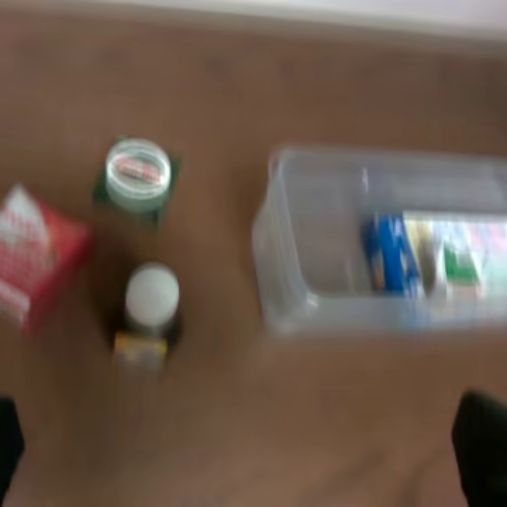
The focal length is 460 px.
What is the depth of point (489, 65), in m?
0.665
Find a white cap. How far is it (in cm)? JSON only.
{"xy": [152, 293], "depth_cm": 26.5}
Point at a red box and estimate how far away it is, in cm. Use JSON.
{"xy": [17, 265], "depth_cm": 33.0}
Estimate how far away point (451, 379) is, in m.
0.410
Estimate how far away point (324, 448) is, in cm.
35.6
